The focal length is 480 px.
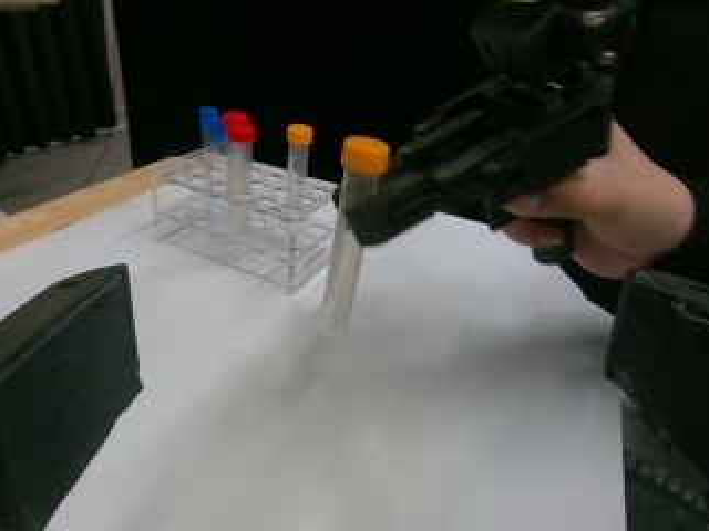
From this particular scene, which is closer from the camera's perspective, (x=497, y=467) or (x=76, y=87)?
(x=497, y=467)

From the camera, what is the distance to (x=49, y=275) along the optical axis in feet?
1.267

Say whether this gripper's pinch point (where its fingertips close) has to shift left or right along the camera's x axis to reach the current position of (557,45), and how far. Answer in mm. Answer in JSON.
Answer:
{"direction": "right", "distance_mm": 85}

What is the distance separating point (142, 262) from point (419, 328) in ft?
0.817

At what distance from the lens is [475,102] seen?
26.9cm

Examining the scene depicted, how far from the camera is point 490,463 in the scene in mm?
288

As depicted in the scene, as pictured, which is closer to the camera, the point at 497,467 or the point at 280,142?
the point at 497,467

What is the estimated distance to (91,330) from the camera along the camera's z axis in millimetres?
71

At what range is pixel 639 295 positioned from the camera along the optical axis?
3.24 inches

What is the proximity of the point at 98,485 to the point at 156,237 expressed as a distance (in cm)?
26.7

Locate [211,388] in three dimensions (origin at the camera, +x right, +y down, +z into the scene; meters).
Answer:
(-0.093, 0.080, 0.307)

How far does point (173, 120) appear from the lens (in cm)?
141.0

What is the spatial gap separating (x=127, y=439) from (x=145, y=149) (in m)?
1.431

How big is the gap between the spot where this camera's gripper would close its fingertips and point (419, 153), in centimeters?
16.7

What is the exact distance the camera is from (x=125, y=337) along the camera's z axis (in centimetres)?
8.0

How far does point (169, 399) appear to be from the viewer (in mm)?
296

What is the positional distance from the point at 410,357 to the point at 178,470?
0.582 feet

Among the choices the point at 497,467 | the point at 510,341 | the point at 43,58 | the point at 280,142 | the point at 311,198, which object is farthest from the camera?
the point at 43,58

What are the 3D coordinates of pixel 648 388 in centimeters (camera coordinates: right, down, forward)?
(4.8, 2.0, 8.1)

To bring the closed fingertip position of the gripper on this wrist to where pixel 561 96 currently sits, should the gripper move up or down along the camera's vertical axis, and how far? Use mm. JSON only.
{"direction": "up", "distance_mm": 85}

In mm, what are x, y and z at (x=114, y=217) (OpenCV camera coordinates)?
(-249, -49, 484)

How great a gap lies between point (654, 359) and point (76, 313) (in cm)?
8.9

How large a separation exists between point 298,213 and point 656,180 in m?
0.240

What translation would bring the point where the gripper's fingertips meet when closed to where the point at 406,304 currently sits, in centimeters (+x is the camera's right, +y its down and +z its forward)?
(4.1, 2.5, 30.1)

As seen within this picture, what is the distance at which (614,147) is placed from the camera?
0.247 metres

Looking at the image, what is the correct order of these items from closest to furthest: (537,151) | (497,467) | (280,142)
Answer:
1. (537,151)
2. (497,467)
3. (280,142)
